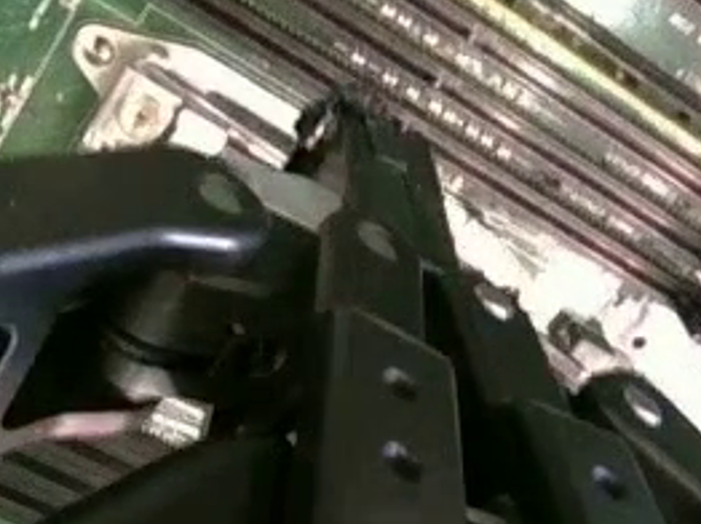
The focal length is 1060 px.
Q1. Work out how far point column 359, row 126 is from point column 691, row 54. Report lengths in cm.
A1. approximately 7.7 centimetres

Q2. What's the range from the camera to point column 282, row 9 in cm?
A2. approximately 18.6 centimetres

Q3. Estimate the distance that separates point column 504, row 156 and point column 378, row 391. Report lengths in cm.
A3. approximately 11.9 centimetres

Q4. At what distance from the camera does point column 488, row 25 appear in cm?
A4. approximately 18.9 centimetres

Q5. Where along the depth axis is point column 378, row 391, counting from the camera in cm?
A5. approximately 9.3 centimetres

